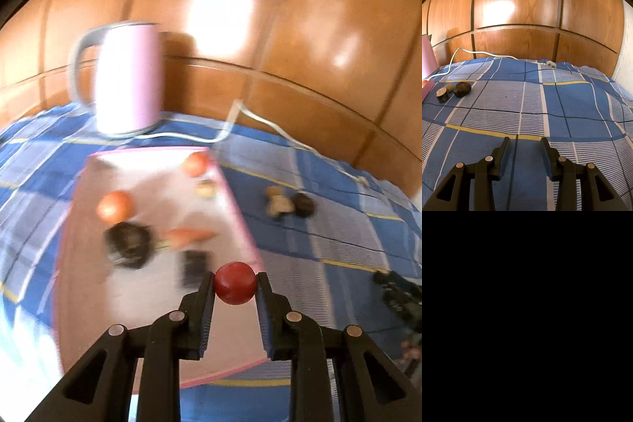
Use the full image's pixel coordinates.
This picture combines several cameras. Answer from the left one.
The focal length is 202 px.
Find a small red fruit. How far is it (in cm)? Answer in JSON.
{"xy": [235, 286], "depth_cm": 10.3}
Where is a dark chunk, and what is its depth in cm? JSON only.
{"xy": [195, 265], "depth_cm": 16.1}
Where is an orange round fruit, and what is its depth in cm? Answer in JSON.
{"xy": [114, 206], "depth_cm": 17.9}
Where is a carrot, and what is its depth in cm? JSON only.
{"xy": [188, 235], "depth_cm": 20.1}
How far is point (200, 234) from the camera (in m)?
0.212
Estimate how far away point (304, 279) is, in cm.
22.6
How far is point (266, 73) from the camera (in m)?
0.388
